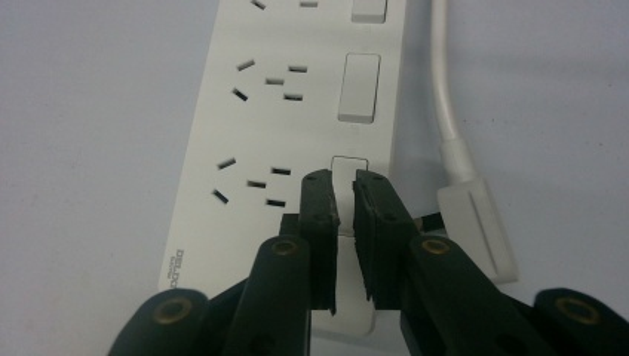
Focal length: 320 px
To reach the raised rectangular rocker switch, does the flat angled plug need to go left or right, judging by the image?
Answer: left
Is the raised rectangular rocker switch wider than a width of 3 cm? Reply YES or NO.
Answer: NO
For moving the flat angled plug to the raised rectangular rocker switch, state the direction in the image: up or down.
Answer: up
